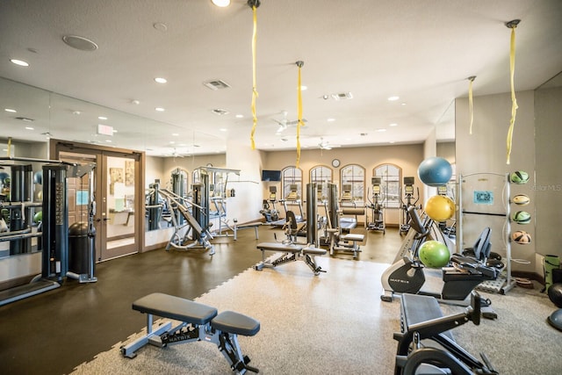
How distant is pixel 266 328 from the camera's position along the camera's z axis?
8.64 feet

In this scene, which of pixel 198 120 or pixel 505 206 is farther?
pixel 198 120

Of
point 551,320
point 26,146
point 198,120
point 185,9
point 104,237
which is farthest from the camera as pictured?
point 198,120

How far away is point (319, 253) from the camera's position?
164 inches

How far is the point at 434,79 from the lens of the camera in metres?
3.80

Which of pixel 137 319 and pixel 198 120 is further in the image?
pixel 198 120

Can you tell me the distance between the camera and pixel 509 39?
271 cm

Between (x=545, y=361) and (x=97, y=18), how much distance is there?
489 centimetres

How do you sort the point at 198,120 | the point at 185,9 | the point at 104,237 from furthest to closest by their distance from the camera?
the point at 198,120 → the point at 104,237 → the point at 185,9

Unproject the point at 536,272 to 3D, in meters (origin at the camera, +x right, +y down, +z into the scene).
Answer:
(4.01, 1.34, 4.08)

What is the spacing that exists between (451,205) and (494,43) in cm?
197

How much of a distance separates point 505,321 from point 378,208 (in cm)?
607

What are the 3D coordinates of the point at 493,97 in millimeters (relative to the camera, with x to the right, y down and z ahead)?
(3568, -1522, 4363)

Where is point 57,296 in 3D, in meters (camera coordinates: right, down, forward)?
(-2.99, 1.46, 3.47)

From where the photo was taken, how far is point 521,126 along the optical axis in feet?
13.7

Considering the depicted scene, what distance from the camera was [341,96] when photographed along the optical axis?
4539 millimetres

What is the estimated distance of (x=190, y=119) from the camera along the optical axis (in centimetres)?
615

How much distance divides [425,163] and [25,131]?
6034 millimetres

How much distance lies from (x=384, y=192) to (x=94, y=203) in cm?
907

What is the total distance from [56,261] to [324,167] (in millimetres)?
8890

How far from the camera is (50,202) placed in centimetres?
377

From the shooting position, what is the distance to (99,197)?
5.11 metres
